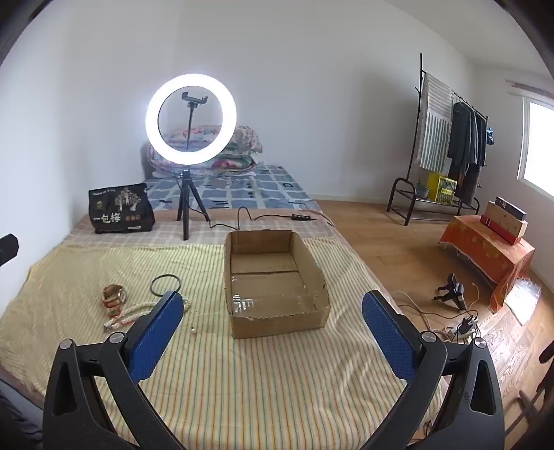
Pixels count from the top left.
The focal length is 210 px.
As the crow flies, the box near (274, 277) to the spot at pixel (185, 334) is 0.23 m.
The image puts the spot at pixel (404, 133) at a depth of 1.75 m.
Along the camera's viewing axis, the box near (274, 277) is 0.46 m out.
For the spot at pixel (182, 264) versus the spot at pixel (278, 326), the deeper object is the spot at pixel (182, 264).
